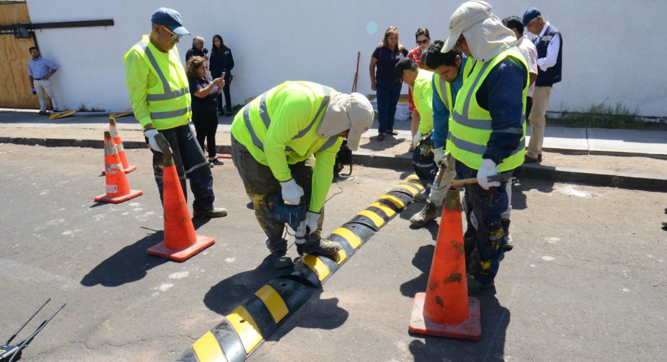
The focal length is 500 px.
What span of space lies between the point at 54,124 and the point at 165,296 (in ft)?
30.5

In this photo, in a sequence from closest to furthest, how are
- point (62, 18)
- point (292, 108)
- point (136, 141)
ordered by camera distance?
point (292, 108), point (136, 141), point (62, 18)

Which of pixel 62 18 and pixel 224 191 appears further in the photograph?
pixel 62 18

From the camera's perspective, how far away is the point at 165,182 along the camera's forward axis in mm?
4223

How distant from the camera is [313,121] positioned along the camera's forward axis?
3.31 metres

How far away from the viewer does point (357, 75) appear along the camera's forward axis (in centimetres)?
984

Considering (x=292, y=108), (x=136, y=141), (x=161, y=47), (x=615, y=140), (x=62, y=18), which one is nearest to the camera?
(x=292, y=108)

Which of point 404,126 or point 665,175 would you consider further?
point 404,126

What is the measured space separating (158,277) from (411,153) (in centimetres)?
412

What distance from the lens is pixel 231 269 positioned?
13.1 ft

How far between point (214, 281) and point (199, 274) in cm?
19

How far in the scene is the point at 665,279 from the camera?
11.7ft

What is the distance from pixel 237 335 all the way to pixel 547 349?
1.83 metres

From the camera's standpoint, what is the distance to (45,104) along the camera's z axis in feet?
41.8

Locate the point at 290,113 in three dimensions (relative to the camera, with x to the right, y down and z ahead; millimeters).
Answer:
(-274, -427, 3178)

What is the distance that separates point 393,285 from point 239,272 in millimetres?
1214

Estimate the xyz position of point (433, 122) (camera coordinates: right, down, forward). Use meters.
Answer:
(0.88, -0.51, 4.40)

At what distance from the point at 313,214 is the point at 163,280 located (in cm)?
129

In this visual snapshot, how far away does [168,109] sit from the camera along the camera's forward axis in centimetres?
459

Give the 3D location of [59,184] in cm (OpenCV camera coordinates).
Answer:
(-362, 4, 659)

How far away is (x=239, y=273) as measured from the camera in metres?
3.94

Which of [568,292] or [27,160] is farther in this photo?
[27,160]

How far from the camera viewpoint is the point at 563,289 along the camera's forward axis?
3.49 meters
